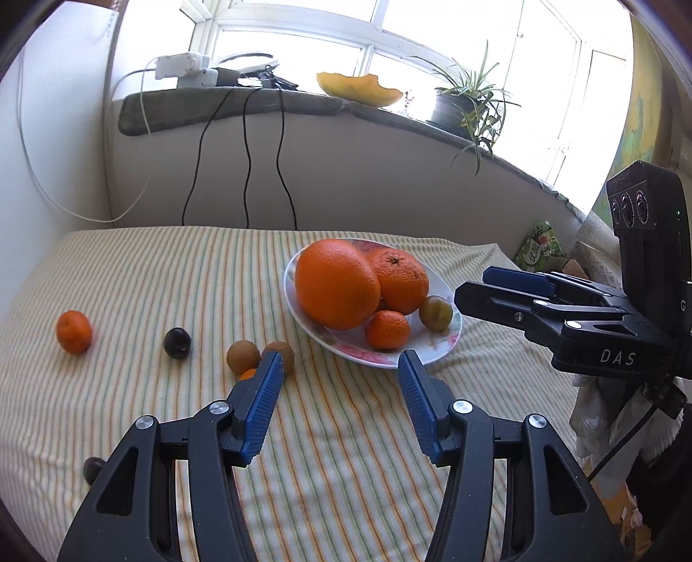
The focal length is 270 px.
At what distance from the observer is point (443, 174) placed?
540 mm

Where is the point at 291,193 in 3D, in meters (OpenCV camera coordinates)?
(-0.098, -0.183, 0.492)

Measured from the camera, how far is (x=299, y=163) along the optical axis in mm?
452

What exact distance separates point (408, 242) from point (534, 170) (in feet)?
6.25

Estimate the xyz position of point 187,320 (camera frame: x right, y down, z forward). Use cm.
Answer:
(-13.8, 3.1, 20.9)

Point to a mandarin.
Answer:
(74, 332)

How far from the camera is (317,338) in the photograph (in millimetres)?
191

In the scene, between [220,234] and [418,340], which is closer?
[418,340]

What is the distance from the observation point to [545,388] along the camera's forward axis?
230 millimetres

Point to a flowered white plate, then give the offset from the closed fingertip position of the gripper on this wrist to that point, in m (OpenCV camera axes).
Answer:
[441,346], offset (0.088, 0.017, 0.086)

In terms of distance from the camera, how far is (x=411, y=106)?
101.1 cm

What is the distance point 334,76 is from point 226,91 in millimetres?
198

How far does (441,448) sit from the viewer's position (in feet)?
0.20

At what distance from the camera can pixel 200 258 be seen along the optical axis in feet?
0.89

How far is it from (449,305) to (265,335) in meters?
0.17

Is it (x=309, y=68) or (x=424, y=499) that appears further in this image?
(x=309, y=68)

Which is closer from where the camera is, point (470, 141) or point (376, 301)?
point (376, 301)

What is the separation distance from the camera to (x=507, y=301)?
0.12 m

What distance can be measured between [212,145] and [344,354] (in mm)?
414

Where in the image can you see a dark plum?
(176, 343)
